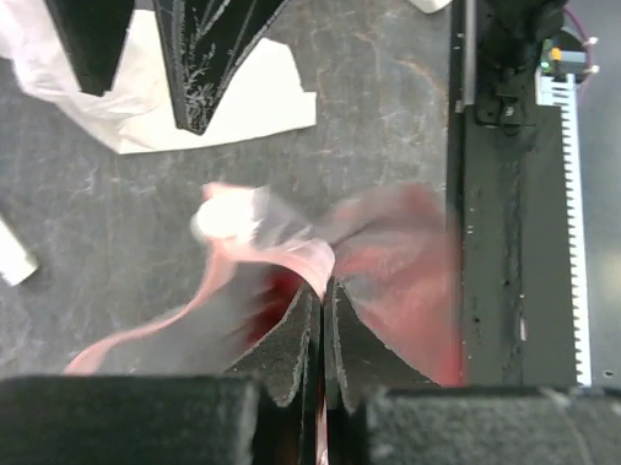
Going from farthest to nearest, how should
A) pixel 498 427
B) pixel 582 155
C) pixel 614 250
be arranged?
pixel 582 155 > pixel 614 250 > pixel 498 427

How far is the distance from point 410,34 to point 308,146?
199 millimetres

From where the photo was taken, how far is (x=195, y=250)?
52.4 cm

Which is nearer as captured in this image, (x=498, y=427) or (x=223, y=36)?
(x=498, y=427)

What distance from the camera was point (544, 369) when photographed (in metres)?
0.46

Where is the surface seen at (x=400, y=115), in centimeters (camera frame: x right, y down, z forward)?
(10.6, -13.6, 55.9)

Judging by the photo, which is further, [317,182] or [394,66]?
[394,66]

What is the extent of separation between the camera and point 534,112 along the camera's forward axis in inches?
21.42

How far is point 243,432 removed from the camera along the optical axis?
33mm

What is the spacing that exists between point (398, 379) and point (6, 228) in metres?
0.56

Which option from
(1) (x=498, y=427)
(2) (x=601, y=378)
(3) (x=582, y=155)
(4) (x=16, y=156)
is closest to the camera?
(1) (x=498, y=427)

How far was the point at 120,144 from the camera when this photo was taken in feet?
1.79

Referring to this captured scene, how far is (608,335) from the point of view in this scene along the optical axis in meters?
0.47

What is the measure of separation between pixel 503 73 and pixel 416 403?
600 mm

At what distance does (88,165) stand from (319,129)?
0.886 ft

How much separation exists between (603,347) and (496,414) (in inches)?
20.73

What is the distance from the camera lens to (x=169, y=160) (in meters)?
0.56

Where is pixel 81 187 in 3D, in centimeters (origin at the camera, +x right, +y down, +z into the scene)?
(-26.0, -5.2, 55.5)

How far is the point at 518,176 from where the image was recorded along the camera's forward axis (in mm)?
526

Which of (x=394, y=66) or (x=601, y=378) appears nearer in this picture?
(x=601, y=378)

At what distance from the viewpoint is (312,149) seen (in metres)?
0.55

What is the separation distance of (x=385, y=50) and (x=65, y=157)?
0.40 meters

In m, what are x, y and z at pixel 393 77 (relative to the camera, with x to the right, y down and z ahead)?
(0.100, -0.186, 0.576)
